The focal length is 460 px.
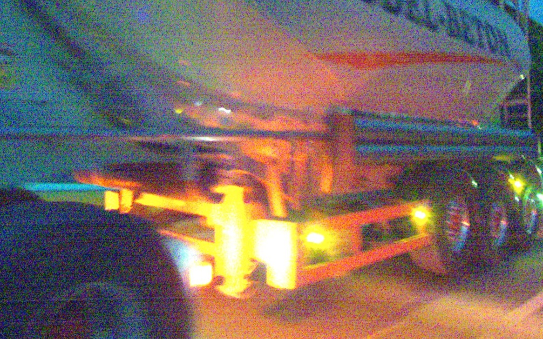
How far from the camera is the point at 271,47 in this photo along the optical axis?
3.16m

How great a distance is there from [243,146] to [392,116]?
1.84m

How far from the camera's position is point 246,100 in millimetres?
3214

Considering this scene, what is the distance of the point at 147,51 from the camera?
3042mm

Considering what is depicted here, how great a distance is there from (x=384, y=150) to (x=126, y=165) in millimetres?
2249

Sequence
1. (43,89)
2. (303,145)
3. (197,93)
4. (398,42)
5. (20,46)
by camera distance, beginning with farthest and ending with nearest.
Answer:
(398,42)
(303,145)
(197,93)
(43,89)
(20,46)

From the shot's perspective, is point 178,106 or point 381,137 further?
point 381,137

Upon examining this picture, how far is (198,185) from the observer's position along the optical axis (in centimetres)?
365

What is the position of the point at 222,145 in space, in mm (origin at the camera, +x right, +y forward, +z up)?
(-367, 3450, 173)

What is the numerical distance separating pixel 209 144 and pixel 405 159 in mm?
2076

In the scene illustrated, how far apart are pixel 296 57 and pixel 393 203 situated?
241 cm

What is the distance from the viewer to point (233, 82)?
3.23m

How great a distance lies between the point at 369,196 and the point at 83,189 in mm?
2800

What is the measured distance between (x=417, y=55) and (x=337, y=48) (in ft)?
4.11

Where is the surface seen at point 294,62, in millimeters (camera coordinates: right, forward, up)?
(162, 3341, 744)

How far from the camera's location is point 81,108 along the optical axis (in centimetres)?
274

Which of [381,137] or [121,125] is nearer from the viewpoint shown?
[121,125]

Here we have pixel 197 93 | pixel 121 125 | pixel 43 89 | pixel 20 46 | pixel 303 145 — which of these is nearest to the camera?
pixel 20 46

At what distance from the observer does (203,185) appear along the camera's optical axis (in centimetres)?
359

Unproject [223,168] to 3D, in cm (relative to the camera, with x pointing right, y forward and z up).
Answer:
(-33, 313, 1)

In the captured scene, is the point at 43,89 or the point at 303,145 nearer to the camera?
the point at 43,89

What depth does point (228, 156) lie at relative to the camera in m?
3.17

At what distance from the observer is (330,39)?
348cm
